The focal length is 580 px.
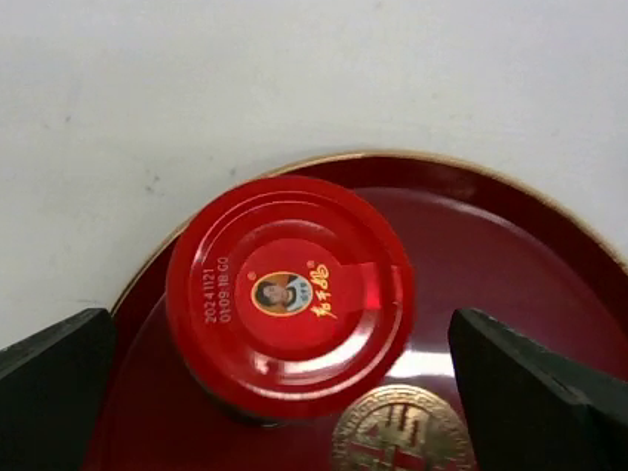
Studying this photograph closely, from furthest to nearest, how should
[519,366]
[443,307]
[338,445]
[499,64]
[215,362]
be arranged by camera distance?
1. [499,64]
2. [443,307]
3. [338,445]
4. [215,362]
5. [519,366]

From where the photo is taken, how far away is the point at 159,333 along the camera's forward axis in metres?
0.272

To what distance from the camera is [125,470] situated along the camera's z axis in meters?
0.250

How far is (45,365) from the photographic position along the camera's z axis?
0.110 meters

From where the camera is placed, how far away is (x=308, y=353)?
0.146 meters

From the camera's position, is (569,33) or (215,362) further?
(569,33)

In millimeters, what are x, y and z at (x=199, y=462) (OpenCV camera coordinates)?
(-52, 103, 256)

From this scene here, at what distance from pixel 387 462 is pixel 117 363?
0.134 meters

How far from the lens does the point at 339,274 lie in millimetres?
154

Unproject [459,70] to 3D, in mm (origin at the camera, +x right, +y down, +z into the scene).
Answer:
(88, -100, 355)

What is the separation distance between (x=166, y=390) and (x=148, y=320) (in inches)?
1.34

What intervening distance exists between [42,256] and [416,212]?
0.635ft

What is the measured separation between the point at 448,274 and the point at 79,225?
19.1cm

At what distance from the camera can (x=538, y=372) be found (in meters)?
0.097

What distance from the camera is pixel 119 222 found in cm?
29.1

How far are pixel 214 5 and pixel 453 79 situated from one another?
0.149 metres

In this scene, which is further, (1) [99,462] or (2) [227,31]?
(2) [227,31]

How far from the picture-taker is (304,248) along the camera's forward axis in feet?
0.508

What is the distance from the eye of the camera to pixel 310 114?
32.8 cm

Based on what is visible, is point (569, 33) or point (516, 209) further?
point (569, 33)

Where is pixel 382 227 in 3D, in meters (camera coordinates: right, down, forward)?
(0.019, -0.002, 0.161)

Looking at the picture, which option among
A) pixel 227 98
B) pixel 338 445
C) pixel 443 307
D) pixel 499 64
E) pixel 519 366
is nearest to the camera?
pixel 519 366

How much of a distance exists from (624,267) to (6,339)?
1.004 ft
